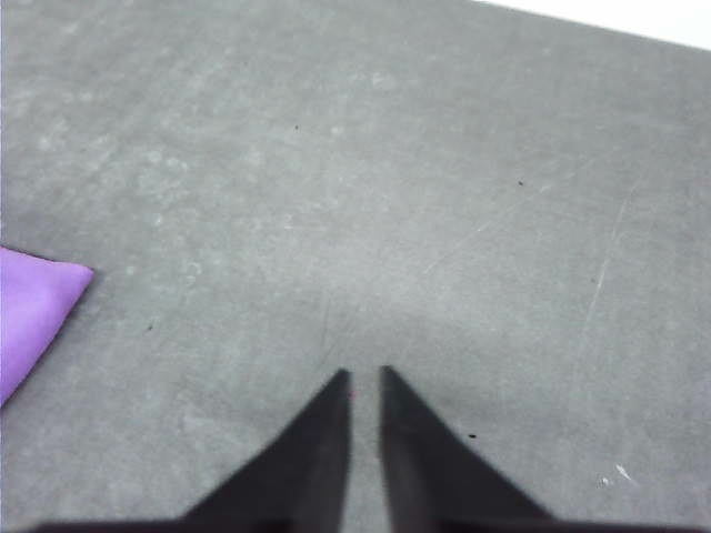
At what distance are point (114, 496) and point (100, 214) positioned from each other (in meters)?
0.230

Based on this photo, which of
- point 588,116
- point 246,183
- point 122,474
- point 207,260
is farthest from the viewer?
point 588,116

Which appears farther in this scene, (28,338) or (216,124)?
(216,124)

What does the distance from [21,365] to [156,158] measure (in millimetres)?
212

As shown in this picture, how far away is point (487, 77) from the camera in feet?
1.840

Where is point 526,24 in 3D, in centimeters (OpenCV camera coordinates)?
(19.7, -29.5, 61.9)

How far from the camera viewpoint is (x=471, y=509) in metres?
0.069

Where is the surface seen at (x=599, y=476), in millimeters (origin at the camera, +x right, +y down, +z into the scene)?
(158, 143, 341)

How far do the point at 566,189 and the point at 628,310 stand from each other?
13.0 centimetres

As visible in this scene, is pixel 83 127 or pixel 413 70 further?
pixel 413 70

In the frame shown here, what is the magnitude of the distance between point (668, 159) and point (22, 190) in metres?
0.608

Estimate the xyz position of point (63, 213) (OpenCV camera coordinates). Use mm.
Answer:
(-255, -44, 428)

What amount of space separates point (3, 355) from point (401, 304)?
28.4 centimetres

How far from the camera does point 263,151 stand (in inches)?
18.92

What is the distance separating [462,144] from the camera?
0.502m

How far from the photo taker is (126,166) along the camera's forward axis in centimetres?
46.0

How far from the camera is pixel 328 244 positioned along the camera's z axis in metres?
0.428

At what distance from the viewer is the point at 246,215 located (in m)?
0.438

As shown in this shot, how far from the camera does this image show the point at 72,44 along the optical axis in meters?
0.548

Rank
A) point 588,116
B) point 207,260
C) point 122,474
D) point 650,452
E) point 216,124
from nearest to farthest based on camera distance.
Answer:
point 122,474 → point 650,452 → point 207,260 → point 216,124 → point 588,116

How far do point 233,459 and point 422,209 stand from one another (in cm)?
25.8

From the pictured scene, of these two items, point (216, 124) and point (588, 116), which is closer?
point (216, 124)

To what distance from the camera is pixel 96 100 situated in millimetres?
504
